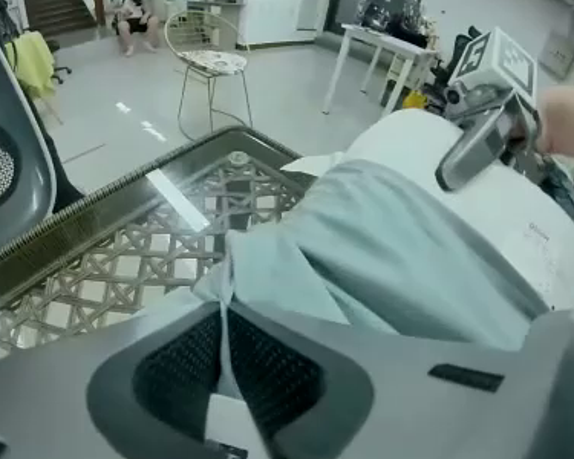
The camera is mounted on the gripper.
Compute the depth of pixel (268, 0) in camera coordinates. It's 2.54 meters away.
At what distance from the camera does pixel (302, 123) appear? Its depth is about 1.76 meters.
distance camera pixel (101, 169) 0.99 meters or so.
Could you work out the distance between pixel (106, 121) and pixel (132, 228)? About 1.69 meters apart.
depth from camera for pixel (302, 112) The depth is 1.88 meters.
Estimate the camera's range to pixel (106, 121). About 1.22 meters from the camera.
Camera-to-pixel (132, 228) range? 0.22 meters.
